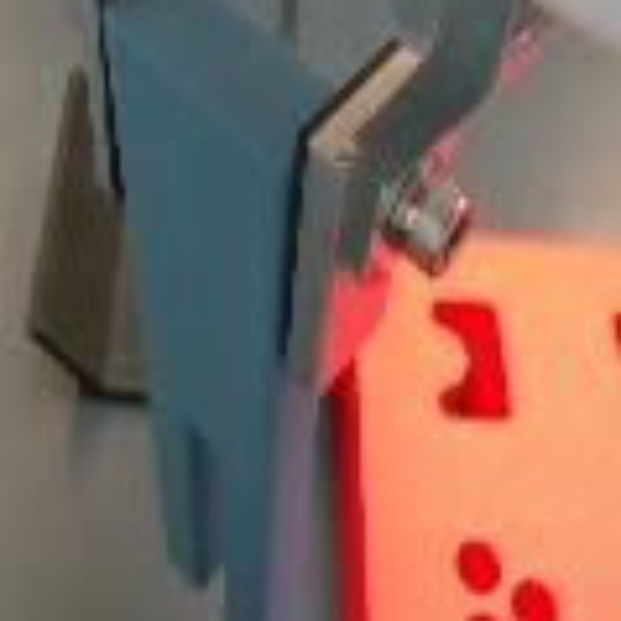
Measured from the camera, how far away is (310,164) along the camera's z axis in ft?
0.399

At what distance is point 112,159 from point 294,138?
0.049m

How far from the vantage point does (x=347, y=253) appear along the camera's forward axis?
125 millimetres

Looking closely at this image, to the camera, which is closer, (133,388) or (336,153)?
(336,153)

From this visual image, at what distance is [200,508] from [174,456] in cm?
2.0

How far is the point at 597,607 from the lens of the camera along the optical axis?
0.279 m

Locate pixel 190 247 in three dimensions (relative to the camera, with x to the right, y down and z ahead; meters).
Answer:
(-0.023, -0.009, 0.153)

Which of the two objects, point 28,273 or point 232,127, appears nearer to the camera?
point 232,127

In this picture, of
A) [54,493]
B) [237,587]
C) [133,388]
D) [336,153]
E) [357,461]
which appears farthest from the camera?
[133,388]

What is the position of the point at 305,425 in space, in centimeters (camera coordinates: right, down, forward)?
(-0.1, 1.9, 17.9)

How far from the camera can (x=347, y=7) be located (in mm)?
492

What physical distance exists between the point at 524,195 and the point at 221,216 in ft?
1.057

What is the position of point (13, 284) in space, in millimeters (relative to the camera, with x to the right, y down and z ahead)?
(-140, -10, 371)

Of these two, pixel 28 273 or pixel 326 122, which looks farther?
pixel 28 273

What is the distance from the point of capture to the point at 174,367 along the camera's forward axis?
0.183 metres

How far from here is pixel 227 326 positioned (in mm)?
158

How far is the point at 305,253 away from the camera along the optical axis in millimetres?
132

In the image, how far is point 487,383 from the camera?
1.103 ft

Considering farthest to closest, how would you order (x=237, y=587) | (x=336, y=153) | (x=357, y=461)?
(x=357, y=461)
(x=237, y=587)
(x=336, y=153)

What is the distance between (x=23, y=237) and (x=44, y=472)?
0.100m

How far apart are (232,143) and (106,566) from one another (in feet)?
0.717

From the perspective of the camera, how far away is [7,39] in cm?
44.7
